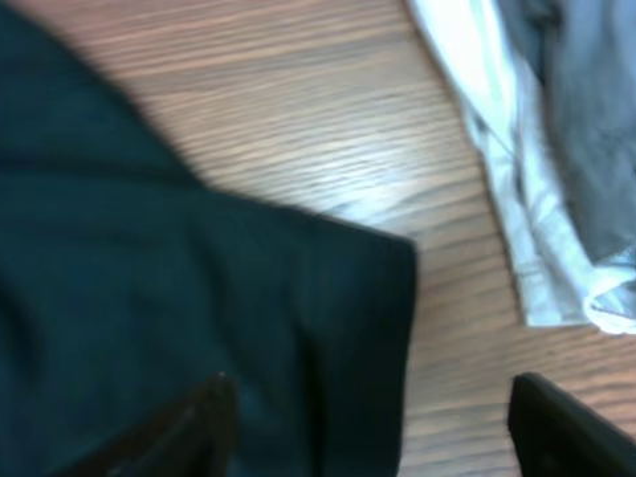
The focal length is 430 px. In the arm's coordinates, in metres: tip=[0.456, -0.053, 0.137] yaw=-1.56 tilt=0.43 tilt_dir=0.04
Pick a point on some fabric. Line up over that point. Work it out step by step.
Fabric: at (141, 282)
Going straight down, the gripper lands at: (375, 301)
Offset right in the picture ≈ -0.131 m
Offset up in the picture ≈ 0.008 m
Picture right, in the arm's axes = (cos(yaw), sin(yaw)) = (cos(-1.56), sin(-1.56)) = (0.011, -1.000)
Picture up, in the arm's axes = (-sin(yaw), cos(yaw)) = (1.000, 0.011)
Move = offset right × picture right + offset up × picture up = -0.131 × (0.011, -1.000) + 0.008 × (1.000, 0.011) = (0.007, 0.131) m
New position = tip + move = (0.456, -0.053) + (0.007, 0.131) = (0.463, 0.078) m
Distance to move = √(0.007² + 0.131²) = 0.131 m
Lined up to begin with (within 0.02 m)? 0.131 ≥ 0.02, so no
